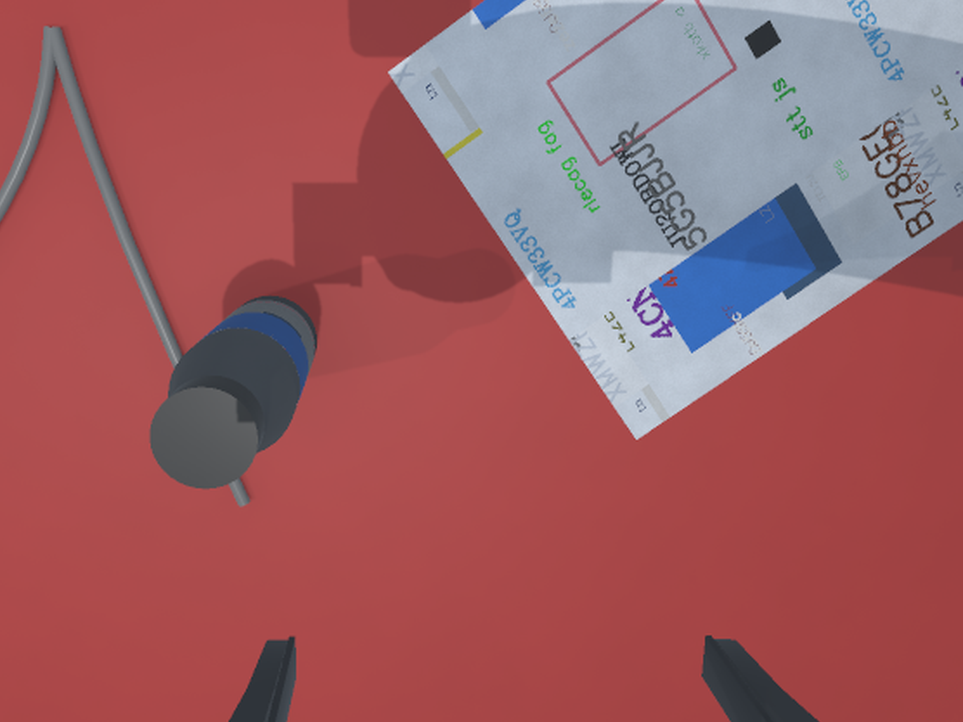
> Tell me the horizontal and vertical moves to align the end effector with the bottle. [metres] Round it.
Left: 0.06 m, up: 0.02 m
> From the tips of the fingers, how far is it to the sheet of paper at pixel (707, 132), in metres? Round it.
Approx. 0.28 m
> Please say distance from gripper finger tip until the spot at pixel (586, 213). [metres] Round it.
Approx. 0.25 m
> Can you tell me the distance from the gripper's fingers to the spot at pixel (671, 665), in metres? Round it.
Approx. 0.31 m
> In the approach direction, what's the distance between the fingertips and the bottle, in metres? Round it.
Approx. 0.09 m
